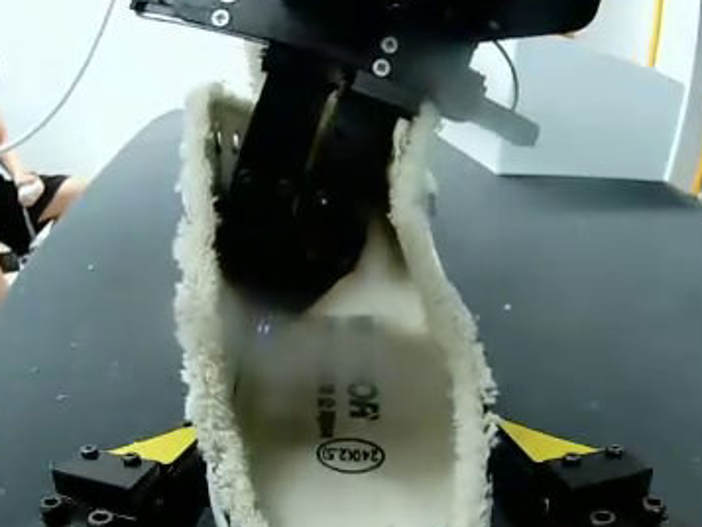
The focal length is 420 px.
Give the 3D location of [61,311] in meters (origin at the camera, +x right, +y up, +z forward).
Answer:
(-0.151, -0.023, 0.178)

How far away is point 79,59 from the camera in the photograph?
1.166 meters

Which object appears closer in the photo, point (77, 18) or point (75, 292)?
point (75, 292)

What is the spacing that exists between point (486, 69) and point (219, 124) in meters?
0.319

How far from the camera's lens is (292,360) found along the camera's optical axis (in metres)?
0.124

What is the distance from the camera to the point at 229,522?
7.6 cm

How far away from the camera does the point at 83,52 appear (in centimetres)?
115.5

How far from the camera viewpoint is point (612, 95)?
1.136 ft

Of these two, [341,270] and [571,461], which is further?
[341,270]

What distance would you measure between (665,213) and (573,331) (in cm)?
27.3

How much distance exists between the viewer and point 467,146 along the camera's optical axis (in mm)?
413

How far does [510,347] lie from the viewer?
0.173m

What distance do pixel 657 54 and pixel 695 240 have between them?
120.1cm

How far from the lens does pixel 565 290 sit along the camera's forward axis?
213mm

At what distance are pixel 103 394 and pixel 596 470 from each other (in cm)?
16.5

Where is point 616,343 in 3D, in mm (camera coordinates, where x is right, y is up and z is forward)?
(133, -38, 175)

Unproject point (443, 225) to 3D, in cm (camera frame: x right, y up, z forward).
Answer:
(6.2, 2.6, 27.3)

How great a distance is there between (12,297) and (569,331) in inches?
12.17

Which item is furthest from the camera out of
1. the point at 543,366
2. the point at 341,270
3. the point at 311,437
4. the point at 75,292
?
the point at 75,292

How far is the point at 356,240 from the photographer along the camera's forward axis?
0.430 ft

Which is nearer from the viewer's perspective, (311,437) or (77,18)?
(311,437)

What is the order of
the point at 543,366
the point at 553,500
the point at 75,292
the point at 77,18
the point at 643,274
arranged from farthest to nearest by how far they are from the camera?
the point at 77,18 > the point at 643,274 > the point at 75,292 > the point at 543,366 > the point at 553,500

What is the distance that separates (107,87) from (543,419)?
1652 millimetres
